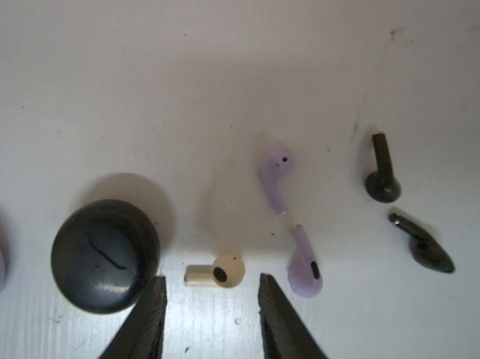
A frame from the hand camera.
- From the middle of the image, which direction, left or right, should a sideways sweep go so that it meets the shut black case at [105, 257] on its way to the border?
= left
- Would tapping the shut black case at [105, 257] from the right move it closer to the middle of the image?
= no
